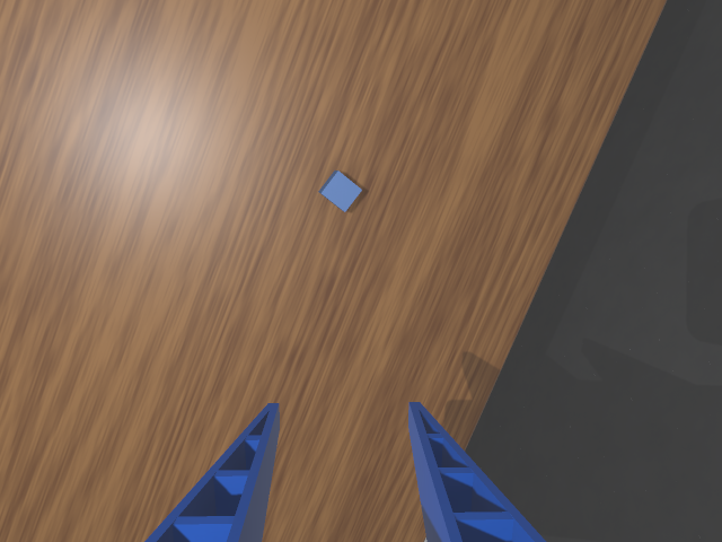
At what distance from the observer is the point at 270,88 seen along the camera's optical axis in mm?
375

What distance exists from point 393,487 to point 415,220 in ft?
0.69

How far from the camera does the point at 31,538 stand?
15.92 inches

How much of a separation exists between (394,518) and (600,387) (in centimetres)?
49.3

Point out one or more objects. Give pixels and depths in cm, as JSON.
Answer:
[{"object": "block", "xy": [340, 190], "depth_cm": 37.7}]

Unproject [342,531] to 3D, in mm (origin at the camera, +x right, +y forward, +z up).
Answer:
(-15, 447, -206)

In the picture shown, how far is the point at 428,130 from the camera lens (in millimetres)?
399

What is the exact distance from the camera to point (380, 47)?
38.3 cm

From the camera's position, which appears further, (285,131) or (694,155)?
(694,155)

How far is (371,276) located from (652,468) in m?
0.51

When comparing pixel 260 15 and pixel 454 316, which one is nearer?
pixel 260 15

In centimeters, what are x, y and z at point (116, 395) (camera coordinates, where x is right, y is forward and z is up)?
(-17.1, 39.6, -8.7)

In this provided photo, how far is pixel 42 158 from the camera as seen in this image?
0.36m

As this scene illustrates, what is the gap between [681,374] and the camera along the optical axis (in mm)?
700

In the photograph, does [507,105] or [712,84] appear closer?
[507,105]

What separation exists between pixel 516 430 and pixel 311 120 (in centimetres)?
77.0

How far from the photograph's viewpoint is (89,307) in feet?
1.25

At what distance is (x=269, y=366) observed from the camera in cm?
41.1
